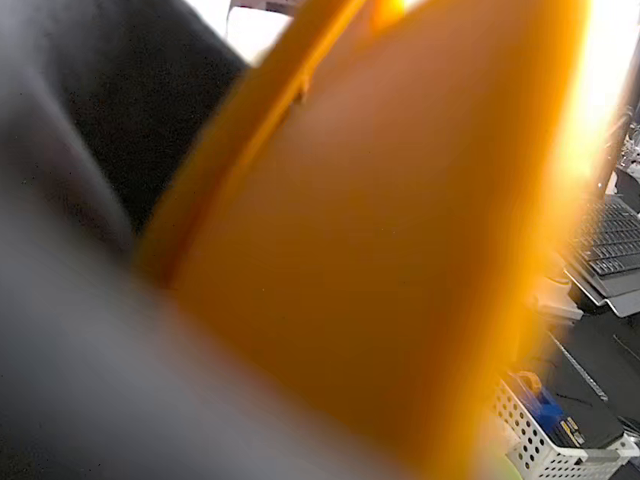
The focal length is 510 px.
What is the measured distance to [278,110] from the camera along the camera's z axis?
2.70 inches

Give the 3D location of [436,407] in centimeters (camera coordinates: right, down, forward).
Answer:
(1.0, 1.3, 4.7)

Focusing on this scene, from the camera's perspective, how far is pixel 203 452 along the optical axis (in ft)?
0.147

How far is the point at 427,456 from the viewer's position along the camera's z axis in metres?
0.047

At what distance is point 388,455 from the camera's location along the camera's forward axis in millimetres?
48

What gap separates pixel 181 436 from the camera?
0.045 meters

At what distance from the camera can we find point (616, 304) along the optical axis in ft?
2.116

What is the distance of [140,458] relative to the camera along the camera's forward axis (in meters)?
0.045

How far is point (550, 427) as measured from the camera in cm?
87.4

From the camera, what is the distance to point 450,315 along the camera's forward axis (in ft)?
0.157
